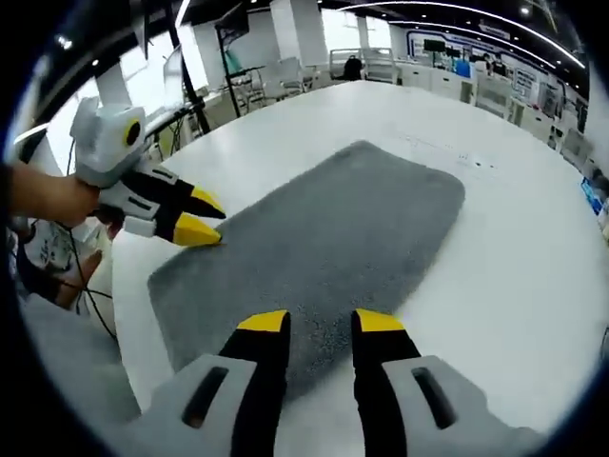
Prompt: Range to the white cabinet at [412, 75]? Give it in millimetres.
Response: About 1809 millimeters from the camera.

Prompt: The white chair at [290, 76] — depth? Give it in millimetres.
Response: Somewhere near 2631 millimeters.

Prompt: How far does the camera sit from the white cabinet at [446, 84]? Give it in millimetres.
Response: Somewhere near 1542 millimeters.

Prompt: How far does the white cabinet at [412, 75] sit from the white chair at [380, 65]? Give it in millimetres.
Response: Around 457 millimeters.

